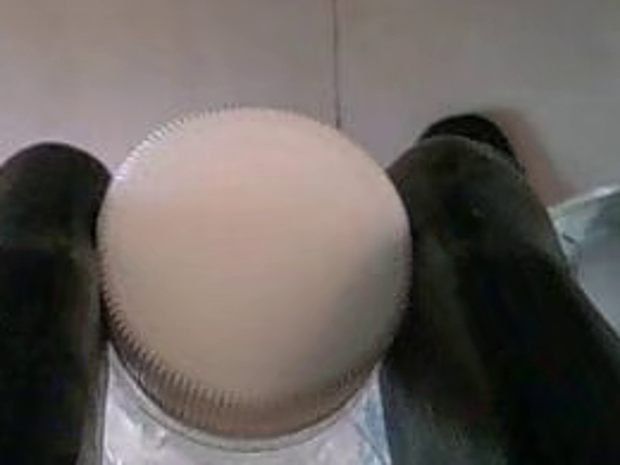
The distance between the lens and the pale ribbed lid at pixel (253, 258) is 83 millimeters.
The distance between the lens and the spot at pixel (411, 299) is 87 millimeters.
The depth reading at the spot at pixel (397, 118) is 666 millimeters.
